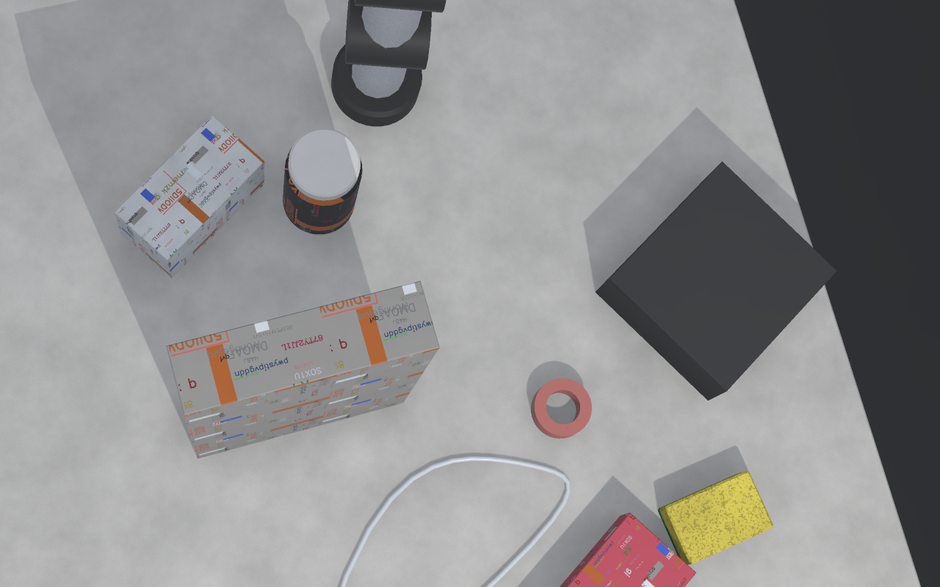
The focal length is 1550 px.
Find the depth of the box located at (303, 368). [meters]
1.13 m.

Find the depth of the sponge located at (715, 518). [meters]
1.42 m.

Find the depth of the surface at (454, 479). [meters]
1.42 m.

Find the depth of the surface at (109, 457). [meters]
1.38 m.

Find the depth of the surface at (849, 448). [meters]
1.48 m.

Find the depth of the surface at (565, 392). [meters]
1.44 m.

